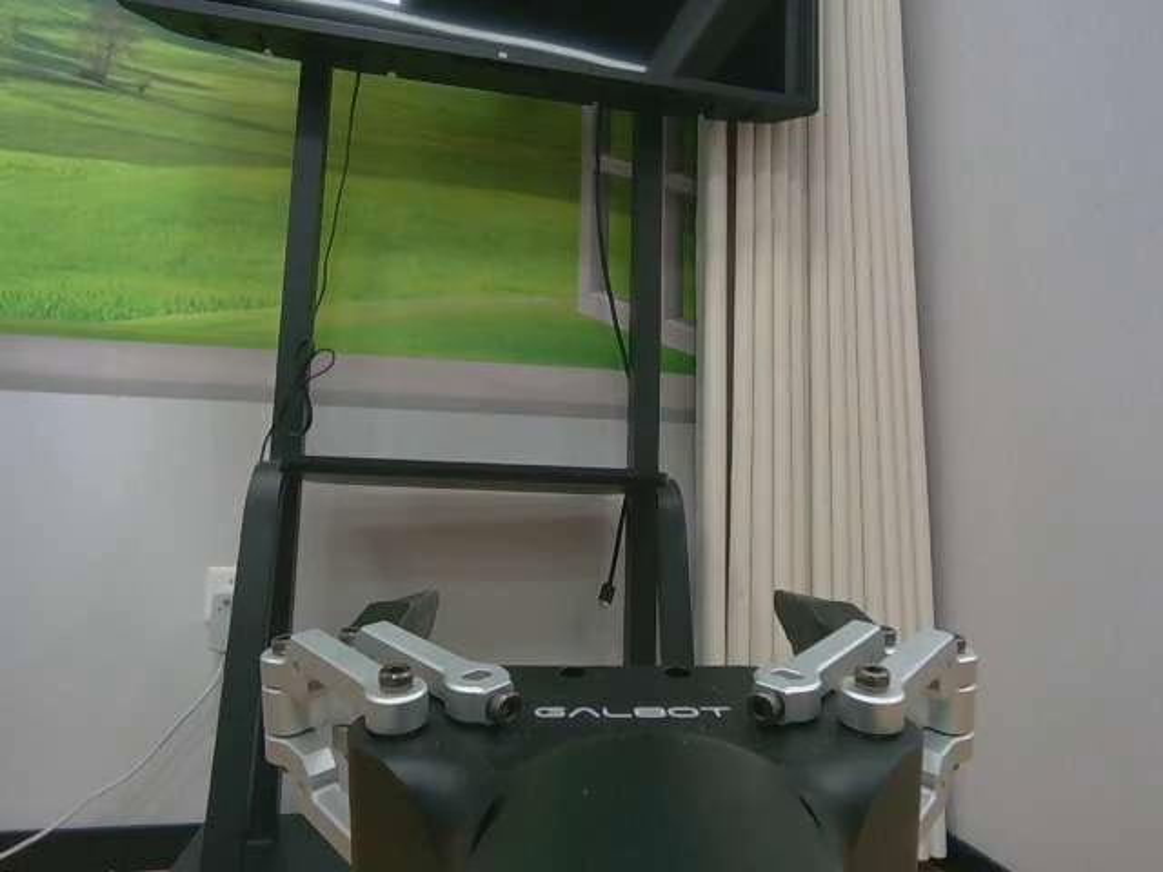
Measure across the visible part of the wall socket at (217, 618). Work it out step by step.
True size ≈ 12.2 cm
Edge pixels: (216, 651), (221, 567)
Size in the image = √((221 − 216)² + (651 − 567)²) = 84 px
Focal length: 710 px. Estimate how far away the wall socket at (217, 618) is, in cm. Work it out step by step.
Distance from the camera = focal length × true size ÷ size in the image = 710 × 12.2 ÷ 84 = 103.1 cm
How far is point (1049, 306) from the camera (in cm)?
94.5
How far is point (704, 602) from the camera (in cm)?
106.1
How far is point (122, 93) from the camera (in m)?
1.120
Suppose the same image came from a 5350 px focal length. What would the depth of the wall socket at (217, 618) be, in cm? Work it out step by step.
Distance from the camera = focal length × true size ÷ size in the image = 5350 × 12.2 ÷ 84 = 777.0 cm
